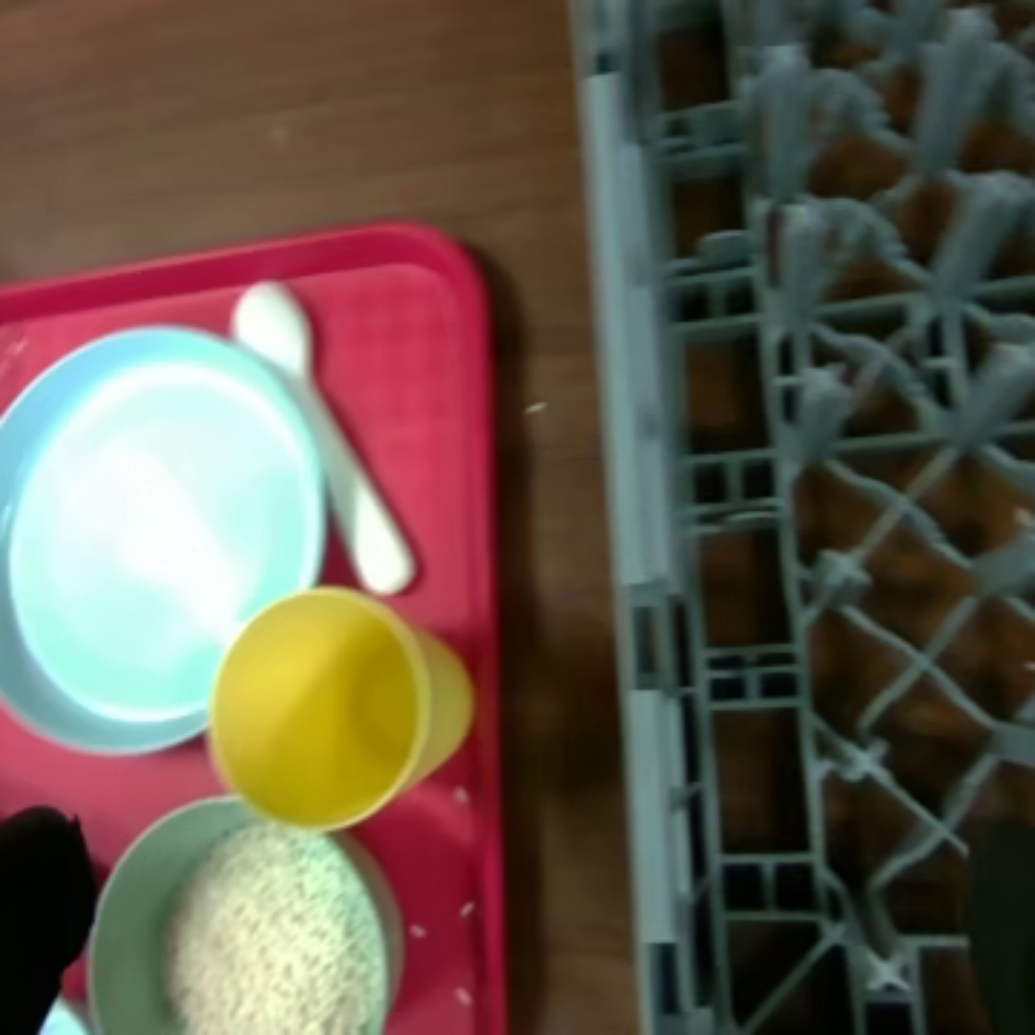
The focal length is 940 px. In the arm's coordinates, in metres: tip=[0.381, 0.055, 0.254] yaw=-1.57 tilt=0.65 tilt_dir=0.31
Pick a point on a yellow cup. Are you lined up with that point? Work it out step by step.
Yellow cup: at (340, 705)
Going straight down, the gripper lands at: (660, 755)
Error right in the picture ≈ -0.131 m
Error up in the picture ≈ 0.011 m
Picture right, in the arm's axes = (cos(yaw), sin(yaw)) = (cos(-1.57), sin(-1.57)) = (0.001, -1.000)
Picture up, in the arm's axes = (-sin(yaw), cos(yaw)) = (1.000, 0.001)
Move = error right × picture right + error up × picture up = -0.131 × (0.001, -1.000) + 0.011 × (1.000, 0.001) = (0.011, 0.131) m
New position = tip + move = (0.381, 0.055) + (0.011, 0.131) = (0.392, 0.186) m
Length of the move = √(0.011² + 0.131²) = 0.131 m
Lined up (within 0.02 m)? 0.131 ≥ 0.02, so no
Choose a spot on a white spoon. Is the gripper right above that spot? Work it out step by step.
White spoon: at (271, 317)
Going straight down, the gripper lands at: (660, 755)
Error right in the picture ≈ -0.173 m
Error up in the picture ≈ 0.178 m
Picture right, in the arm's axes = (cos(yaw), sin(yaw)) = (cos(-1.57), sin(-1.57)) = (0.001, -1.000)
Picture up, in the arm's axes = (-sin(yaw), cos(yaw)) = (1.000, 0.001)
Move = error right × picture right + error up × picture up = -0.173 × (0.001, -1.000) + 0.178 × (1.000, 0.001) = (0.178, 0.173) m
New position = tip + move = (0.381, 0.055) + (0.178, 0.173) = (0.559, 0.228) m
Length of the move = √(0.178² + 0.173²) = 0.248 m
Lined up (within 0.02 m)? 0.248 ≥ 0.02, so no
